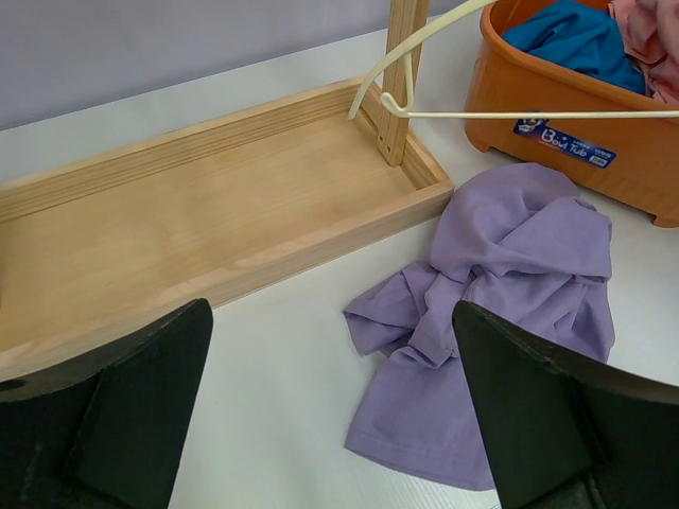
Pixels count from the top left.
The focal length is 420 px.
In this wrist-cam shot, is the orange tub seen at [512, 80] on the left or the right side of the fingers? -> right
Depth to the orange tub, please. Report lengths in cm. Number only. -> 47.6
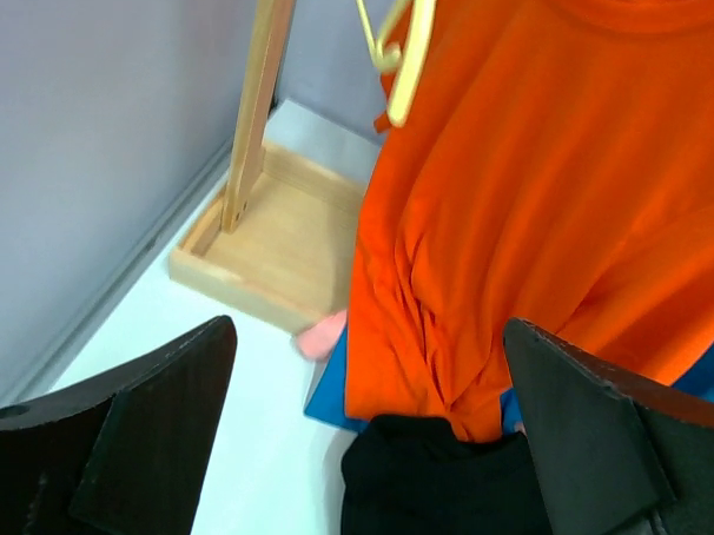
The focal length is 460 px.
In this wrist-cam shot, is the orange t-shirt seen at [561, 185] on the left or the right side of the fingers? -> right
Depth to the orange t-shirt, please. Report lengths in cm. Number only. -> 37.2
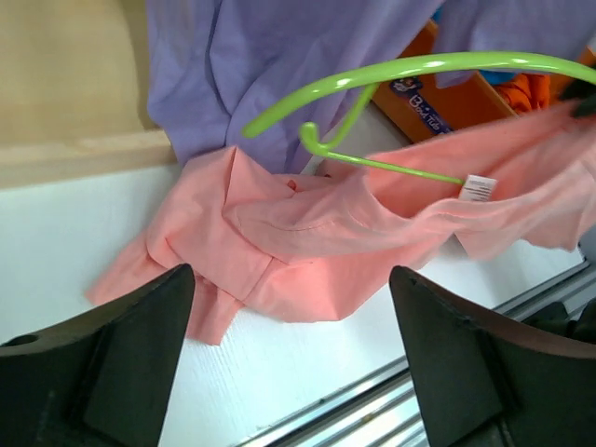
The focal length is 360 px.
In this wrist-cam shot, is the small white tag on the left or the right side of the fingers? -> right
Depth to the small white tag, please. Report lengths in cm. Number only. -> 29.3
